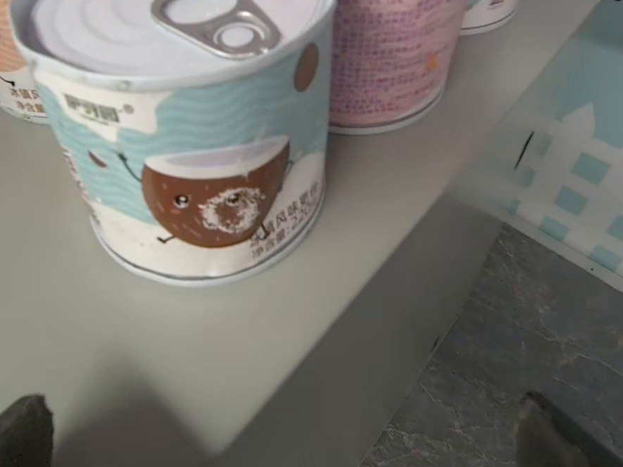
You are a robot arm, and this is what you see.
Prompt: camera to the spot at pixel (280, 265) distance pls
No need to be exact.
Response: 14 cm

Prompt: I want to know how far the spot at pixel (506, 269) is from the camera. No need to be exact.
Response: 56 cm

Prompt: How far back from the lens is the spot at pixel (168, 330)? No need to be exact.
Response: 12 cm

Prompt: Give the depth of the spot at pixel (369, 31) relative to the camera. No need to be exact.
Response: 14 cm

Prompt: What's the 3D distance the spot at pixel (369, 31) to the spot at pixel (203, 101)? No need to be exact.
Response: 7 cm

Prompt: Range to the spot at pixel (203, 101)? No need to be exact.
Response: 9 cm

